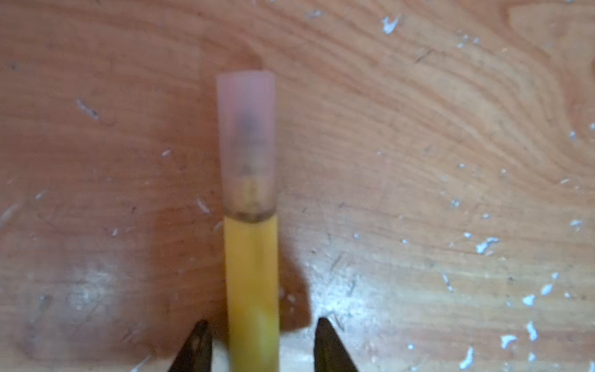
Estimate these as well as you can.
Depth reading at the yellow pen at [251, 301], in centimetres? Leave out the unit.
8.7
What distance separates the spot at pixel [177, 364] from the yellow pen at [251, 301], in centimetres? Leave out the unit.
2.4
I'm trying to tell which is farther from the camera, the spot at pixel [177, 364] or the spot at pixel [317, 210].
spot at pixel [317, 210]
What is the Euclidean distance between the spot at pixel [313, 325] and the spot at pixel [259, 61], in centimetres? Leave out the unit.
8.3
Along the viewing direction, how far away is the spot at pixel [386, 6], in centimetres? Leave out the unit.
9.0
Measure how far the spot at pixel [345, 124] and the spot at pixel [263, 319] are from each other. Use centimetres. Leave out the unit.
5.9
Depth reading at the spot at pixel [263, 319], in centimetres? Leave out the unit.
8.9
